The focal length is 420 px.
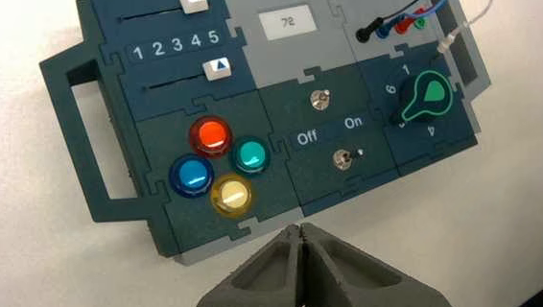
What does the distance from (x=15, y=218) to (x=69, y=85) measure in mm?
132

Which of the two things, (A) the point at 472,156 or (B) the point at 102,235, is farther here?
(A) the point at 472,156

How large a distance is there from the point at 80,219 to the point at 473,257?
1.418 feet

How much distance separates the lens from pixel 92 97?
380 millimetres

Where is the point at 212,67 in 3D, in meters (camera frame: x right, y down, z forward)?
(-0.045, -0.065, 0.318)

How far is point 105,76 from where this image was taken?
305mm

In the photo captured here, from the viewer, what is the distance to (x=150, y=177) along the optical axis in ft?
0.986

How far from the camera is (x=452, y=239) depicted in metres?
0.483

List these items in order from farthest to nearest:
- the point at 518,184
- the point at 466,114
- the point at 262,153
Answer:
the point at 518,184 → the point at 466,114 → the point at 262,153

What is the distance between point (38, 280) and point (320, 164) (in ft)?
0.832

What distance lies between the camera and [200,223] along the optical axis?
0.307m

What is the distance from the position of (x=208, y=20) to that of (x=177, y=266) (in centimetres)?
21.7

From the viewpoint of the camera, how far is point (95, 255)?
0.357m

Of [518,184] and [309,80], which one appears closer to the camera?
[309,80]

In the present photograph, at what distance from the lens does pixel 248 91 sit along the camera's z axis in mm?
340

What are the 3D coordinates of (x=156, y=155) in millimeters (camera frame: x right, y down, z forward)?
(-84, 2, 305)

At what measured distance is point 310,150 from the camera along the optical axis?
348 millimetres

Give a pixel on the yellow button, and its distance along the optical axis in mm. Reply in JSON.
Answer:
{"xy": [230, 194], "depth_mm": 310}
